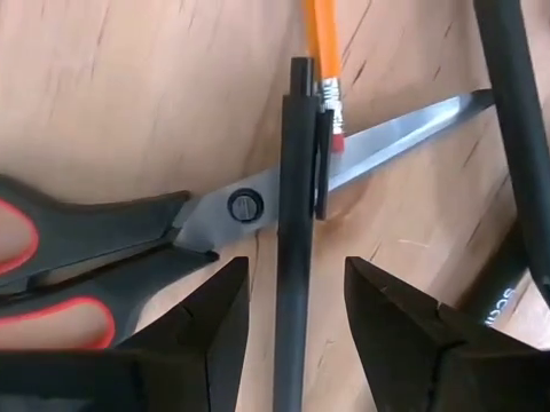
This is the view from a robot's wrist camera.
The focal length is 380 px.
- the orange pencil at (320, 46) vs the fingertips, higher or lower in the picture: higher
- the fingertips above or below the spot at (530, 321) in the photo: above
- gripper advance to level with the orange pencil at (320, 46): 0.6 inches
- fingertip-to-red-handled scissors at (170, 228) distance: 1.7 inches
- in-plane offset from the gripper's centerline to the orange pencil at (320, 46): right by 0.1 inches, up by 2.4 inches
